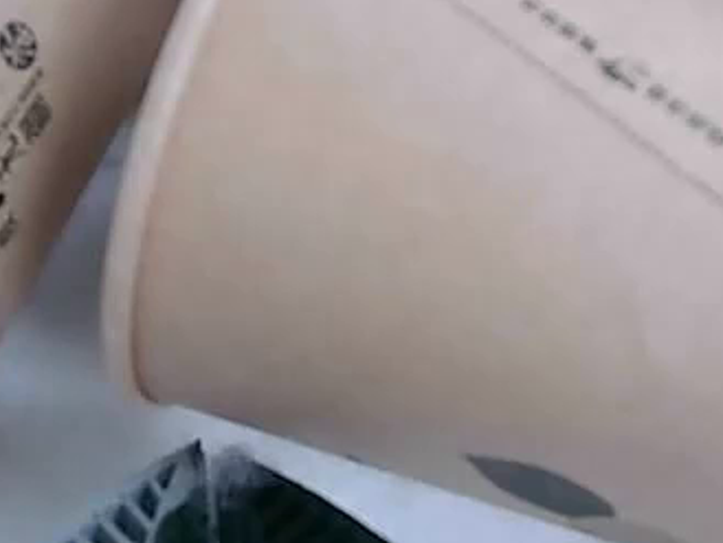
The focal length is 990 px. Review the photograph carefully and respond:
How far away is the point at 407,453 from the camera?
0.119m

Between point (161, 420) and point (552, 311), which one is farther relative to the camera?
point (161, 420)

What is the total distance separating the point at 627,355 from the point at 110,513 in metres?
0.060

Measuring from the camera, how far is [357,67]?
101 mm

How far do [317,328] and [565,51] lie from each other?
0.038 meters

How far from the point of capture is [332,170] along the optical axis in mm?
101

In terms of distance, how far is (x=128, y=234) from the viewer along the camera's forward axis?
104 mm

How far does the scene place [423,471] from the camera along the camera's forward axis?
4.82 inches

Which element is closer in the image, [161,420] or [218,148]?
[218,148]

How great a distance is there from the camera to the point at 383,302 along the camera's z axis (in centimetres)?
10.3

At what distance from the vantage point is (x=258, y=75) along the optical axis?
101mm

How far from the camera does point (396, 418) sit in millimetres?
113

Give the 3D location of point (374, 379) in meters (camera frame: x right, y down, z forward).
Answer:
(0.001, 0.012, 0.109)

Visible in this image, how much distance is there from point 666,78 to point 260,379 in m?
0.054

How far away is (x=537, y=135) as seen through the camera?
100mm

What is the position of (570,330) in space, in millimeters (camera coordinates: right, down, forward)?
(21, 6, 101)

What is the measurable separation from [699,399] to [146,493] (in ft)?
0.213

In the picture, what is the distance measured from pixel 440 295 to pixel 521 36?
27 millimetres

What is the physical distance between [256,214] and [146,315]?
0.020m

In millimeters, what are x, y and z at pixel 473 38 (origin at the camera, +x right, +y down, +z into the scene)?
(11, -23, 101)

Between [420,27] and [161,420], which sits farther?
[161,420]
